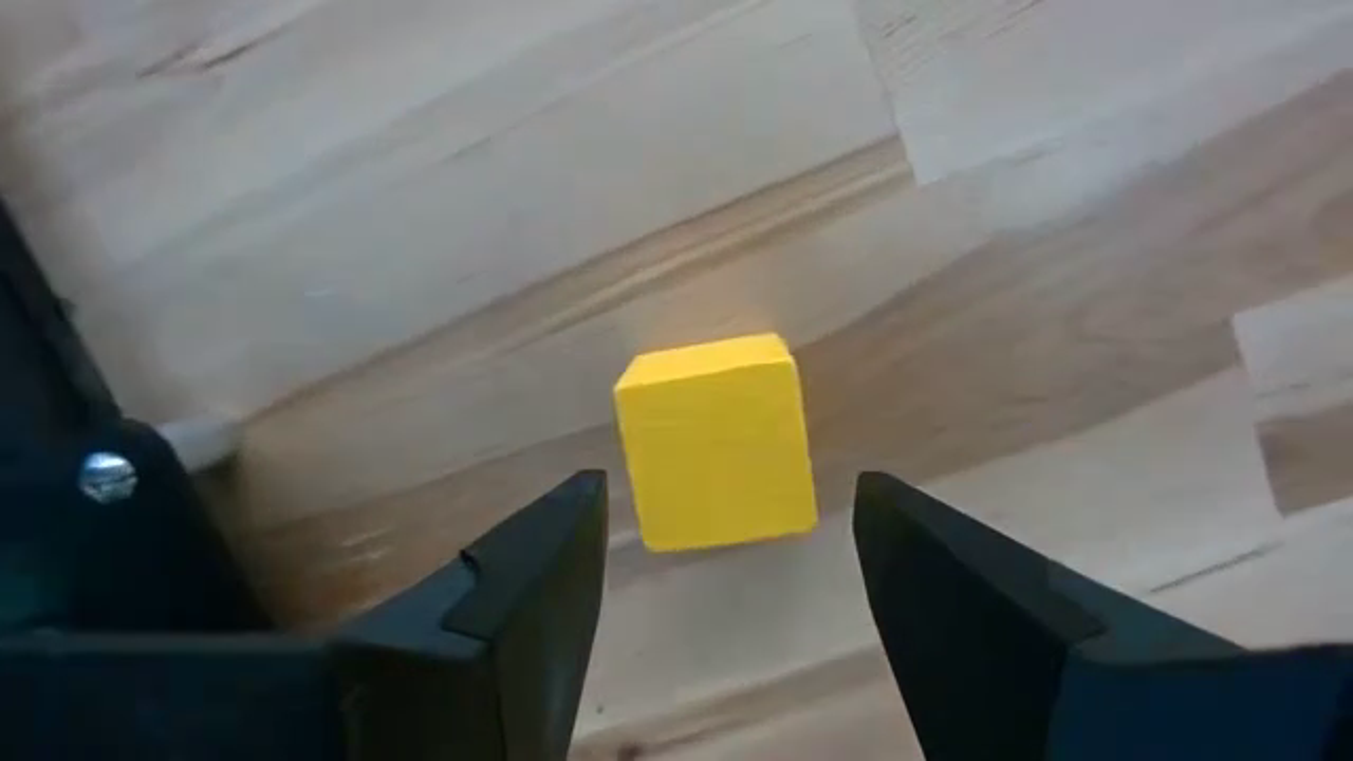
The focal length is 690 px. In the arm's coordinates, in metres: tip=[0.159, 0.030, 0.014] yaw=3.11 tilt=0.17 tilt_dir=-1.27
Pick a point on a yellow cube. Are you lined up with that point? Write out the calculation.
Yellow cube: at (715, 442)
Going straight down, the gripper lands at: (744, 506)
Error right in the picture: about -0.004 m
Error up in the picture: about 0.010 m
Picture right, in the arm's axes = (cos(yaw), sin(yaw)) = (cos(3.11), sin(3.11)) = (-1.000, 0.032)
Picture up, in the arm's axes = (-sin(yaw), cos(yaw)) = (-0.032, -1.000)
Move = error right * picture right + error up * picture up = -0.004 * (-1.000, 0.032) + 0.010 * (-0.032, -1.000) = (0.004, -0.010) m
Goal = tip + move = (0.159, 0.030) + (0.004, -0.010) = (0.163, 0.020) m
Length of the move = sqrt(0.004^2 + (-0.010)^2) = 0.011 m
Lined up (within 0.02 m)? 0.011 < 0.02, so yes
